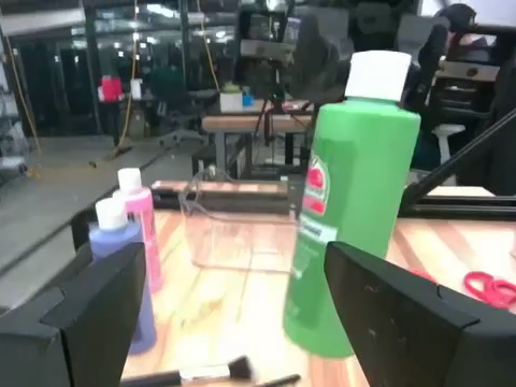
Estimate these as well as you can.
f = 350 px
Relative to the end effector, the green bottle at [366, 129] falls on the right.
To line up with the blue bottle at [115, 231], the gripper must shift left.
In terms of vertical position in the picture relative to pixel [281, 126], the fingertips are further down.
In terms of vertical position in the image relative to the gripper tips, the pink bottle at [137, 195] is further up.
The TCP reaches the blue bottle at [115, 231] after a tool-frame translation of 99 mm left, 86 mm down and 198 mm forward.
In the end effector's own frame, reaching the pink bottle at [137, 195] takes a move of 101 mm left, 89 mm down and 307 mm forward.
